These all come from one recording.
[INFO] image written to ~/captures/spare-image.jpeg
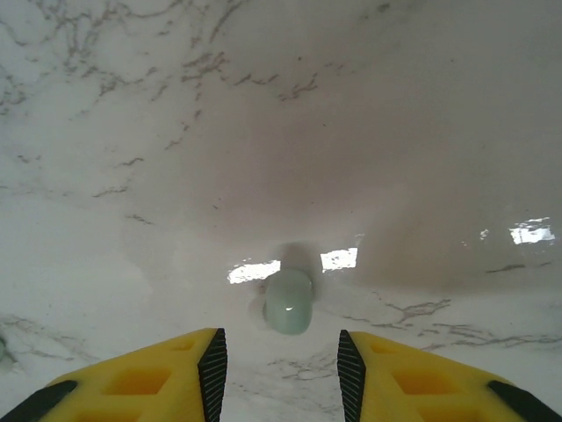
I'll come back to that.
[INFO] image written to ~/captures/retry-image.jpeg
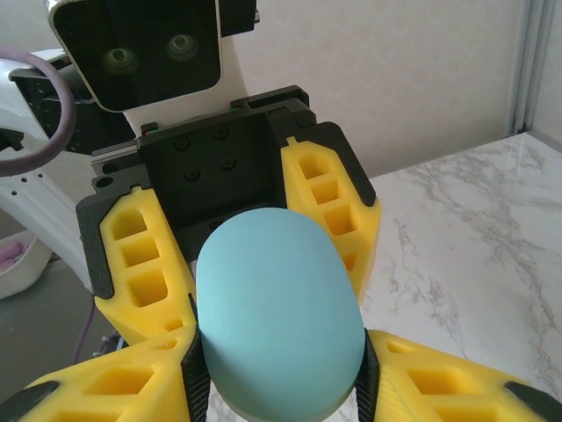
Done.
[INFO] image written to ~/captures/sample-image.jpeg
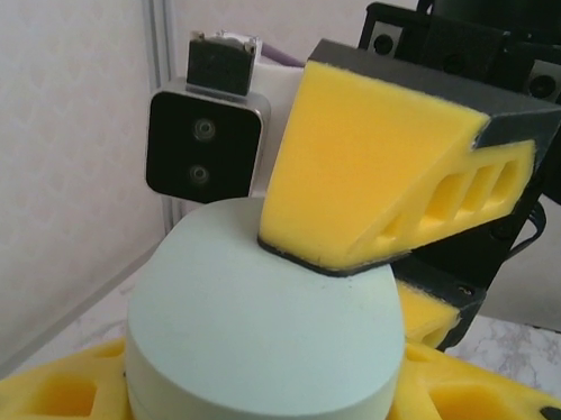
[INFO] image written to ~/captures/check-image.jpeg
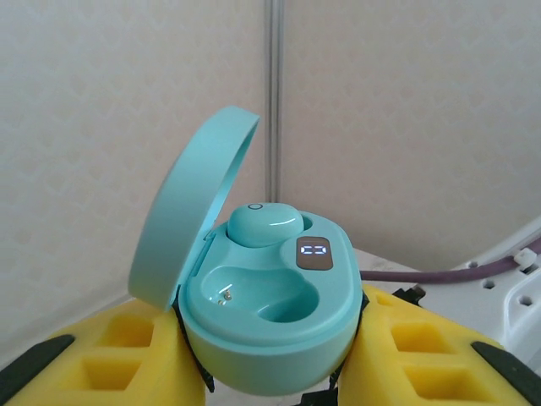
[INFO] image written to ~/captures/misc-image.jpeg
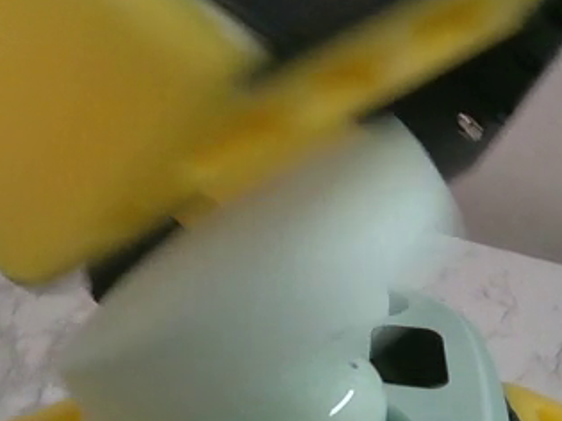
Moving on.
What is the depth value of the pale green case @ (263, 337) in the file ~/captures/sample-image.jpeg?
~56 mm

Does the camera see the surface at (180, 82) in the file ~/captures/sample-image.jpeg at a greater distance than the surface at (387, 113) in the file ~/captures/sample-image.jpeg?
Yes

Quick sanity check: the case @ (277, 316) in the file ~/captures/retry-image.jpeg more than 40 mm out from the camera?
Yes

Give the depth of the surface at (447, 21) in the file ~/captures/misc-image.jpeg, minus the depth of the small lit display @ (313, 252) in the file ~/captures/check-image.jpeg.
-22 mm

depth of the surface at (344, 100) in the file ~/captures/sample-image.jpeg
~73 mm

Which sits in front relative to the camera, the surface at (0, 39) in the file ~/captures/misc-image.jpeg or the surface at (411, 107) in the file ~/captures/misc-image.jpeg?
The surface at (0, 39) in the file ~/captures/misc-image.jpeg

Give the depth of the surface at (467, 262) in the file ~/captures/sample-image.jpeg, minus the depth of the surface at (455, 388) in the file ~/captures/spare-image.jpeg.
72 mm

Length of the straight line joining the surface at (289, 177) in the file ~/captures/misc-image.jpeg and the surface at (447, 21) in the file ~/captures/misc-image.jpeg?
~19 mm

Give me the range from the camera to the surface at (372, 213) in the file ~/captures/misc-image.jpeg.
~61 mm

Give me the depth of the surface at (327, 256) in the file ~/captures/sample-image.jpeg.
~65 mm

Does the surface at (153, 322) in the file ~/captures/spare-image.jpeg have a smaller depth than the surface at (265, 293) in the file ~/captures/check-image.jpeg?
No

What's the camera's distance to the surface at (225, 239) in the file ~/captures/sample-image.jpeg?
~74 mm

